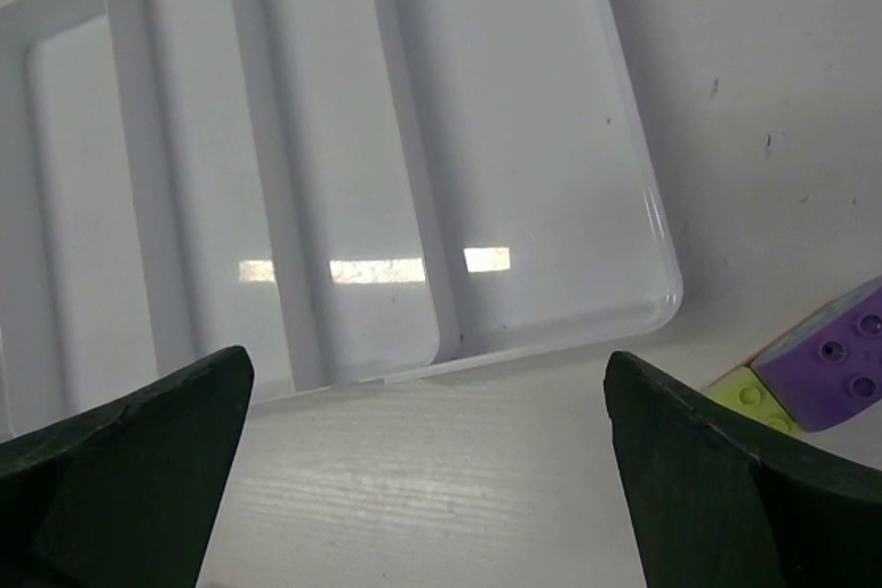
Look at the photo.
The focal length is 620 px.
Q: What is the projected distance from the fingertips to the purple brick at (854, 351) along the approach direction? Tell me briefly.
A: 45 millimeters.
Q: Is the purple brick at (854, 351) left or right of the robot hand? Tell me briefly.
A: From what I can see, right.
